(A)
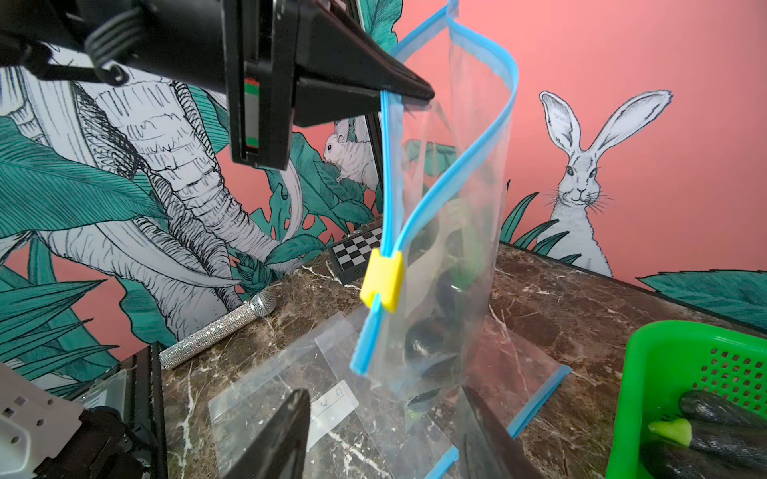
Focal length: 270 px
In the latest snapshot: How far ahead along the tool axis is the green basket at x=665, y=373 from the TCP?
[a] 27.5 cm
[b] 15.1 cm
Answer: [b] 15.1 cm
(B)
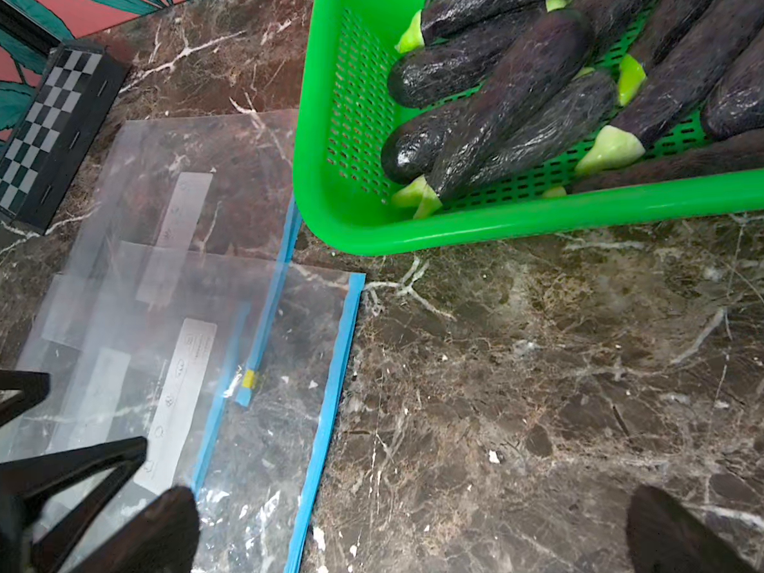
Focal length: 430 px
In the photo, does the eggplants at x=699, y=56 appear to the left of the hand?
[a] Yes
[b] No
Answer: [b] No
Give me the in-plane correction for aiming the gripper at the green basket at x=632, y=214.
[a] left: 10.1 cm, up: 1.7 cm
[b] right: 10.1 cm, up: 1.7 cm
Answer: [b] right: 10.1 cm, up: 1.7 cm
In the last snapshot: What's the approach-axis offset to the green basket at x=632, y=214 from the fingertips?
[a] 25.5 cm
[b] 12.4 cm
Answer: [b] 12.4 cm
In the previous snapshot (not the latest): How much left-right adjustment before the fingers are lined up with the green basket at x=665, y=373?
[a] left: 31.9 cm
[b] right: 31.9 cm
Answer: [b] right: 31.9 cm
